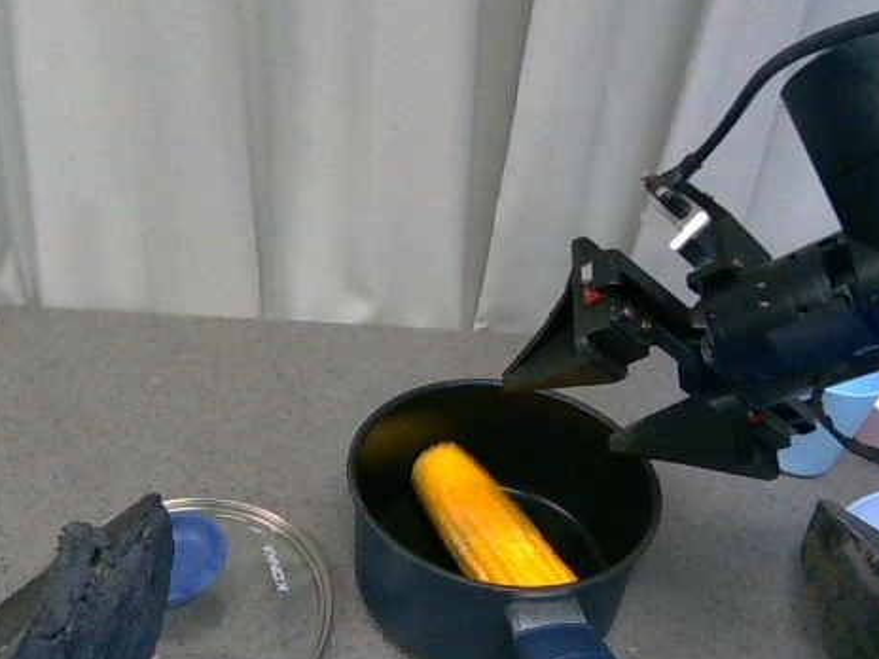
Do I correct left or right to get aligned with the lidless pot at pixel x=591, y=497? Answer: right
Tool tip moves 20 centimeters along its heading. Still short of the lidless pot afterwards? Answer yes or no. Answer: yes
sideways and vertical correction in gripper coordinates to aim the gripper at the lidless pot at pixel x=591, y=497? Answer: right 10.2 centimeters; down 22.8 centimeters
